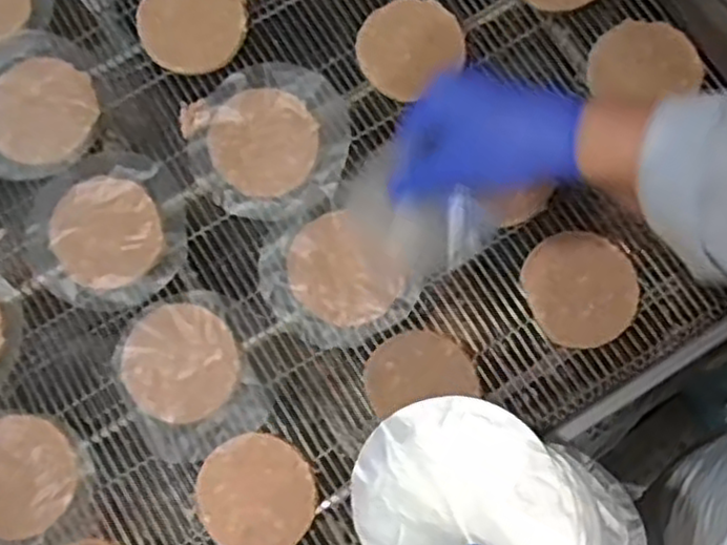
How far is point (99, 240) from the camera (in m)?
0.562
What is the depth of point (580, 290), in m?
0.538
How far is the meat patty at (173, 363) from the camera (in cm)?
54.3
